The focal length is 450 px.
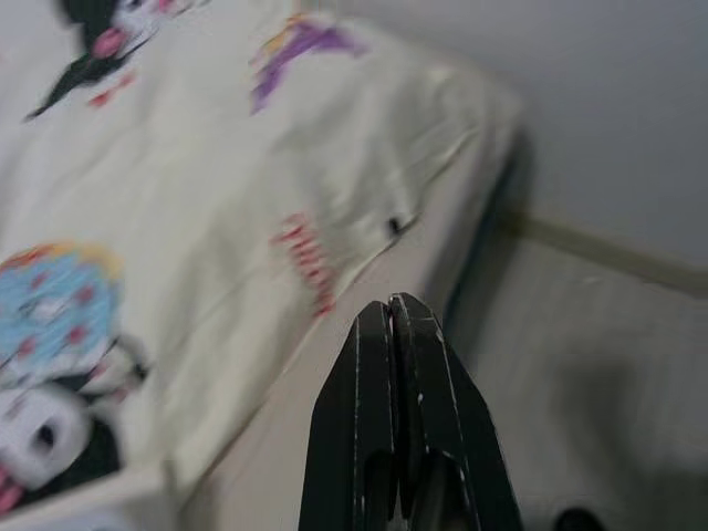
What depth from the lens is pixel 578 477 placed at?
0.784m

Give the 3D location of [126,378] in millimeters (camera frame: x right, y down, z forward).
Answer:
(-189, 89, 366)

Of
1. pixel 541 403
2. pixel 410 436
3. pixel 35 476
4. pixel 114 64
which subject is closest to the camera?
pixel 410 436

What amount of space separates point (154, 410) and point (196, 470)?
5.8cm

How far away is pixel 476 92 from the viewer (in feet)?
1.774

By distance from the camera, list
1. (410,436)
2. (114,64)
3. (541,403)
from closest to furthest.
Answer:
(410,436) → (114,64) → (541,403)

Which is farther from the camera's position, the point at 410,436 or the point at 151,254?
the point at 151,254

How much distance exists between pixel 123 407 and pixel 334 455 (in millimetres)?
358

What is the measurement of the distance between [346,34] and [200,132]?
175 mm

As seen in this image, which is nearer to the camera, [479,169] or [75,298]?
[75,298]

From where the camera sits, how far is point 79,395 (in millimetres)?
359

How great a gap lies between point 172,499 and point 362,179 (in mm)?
312

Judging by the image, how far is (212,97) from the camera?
0.464 metres

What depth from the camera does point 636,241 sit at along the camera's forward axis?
2.674ft

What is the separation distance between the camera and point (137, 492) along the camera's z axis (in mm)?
325

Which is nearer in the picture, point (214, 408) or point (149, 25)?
point (214, 408)

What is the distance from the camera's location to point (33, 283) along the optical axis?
40.2cm

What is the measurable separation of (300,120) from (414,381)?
388mm

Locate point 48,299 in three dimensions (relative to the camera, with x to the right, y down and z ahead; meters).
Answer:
(-0.271, 0.027, 0.394)

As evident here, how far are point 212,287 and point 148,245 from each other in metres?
0.073

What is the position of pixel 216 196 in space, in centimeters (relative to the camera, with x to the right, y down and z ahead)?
(-13.0, -6.3, 40.5)

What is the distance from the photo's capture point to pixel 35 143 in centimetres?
47.8

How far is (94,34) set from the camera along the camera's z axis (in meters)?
0.532
